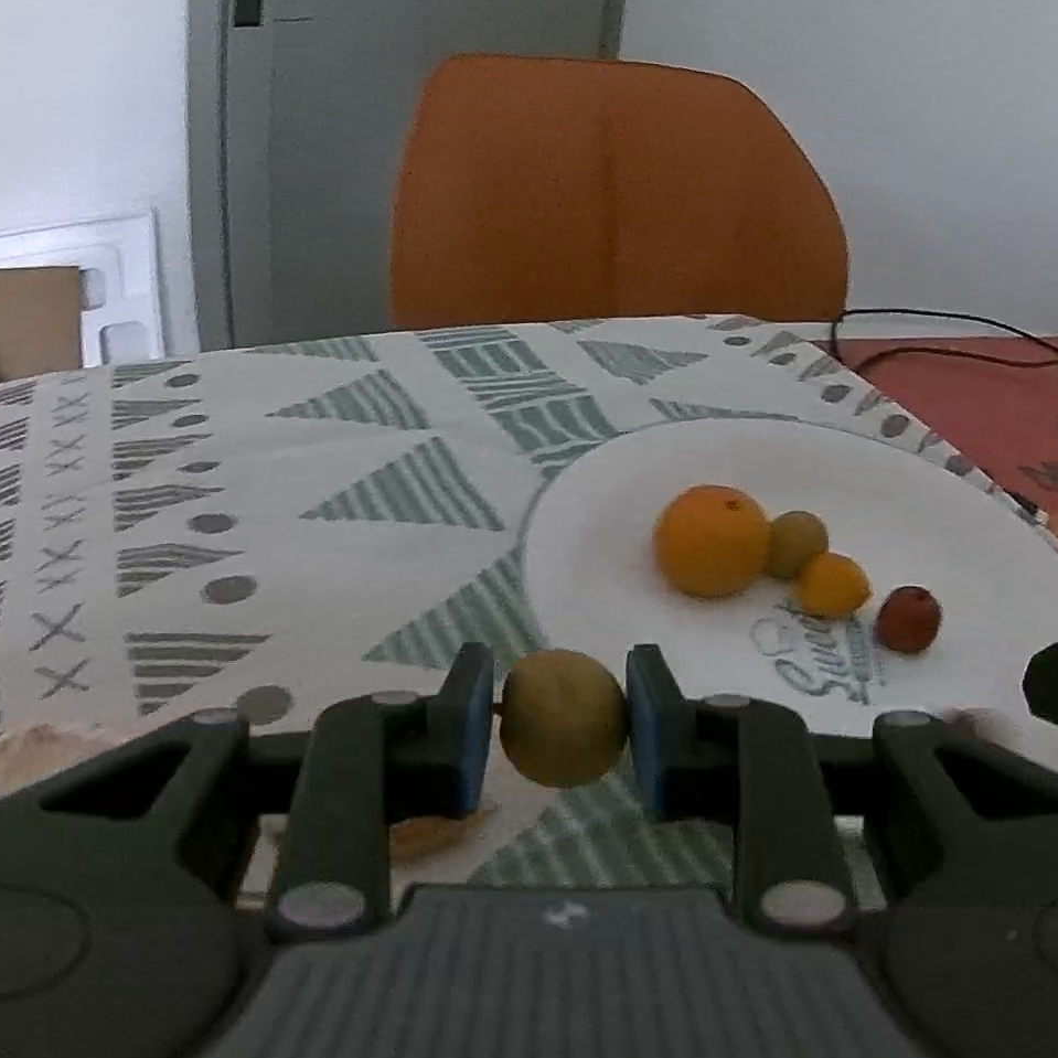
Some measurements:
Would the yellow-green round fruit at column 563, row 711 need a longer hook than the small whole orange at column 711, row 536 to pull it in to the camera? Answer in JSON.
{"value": "no"}
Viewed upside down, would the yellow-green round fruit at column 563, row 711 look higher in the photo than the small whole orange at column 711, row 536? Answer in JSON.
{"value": "yes"}
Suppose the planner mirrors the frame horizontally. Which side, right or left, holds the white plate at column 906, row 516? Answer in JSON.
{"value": "left"}
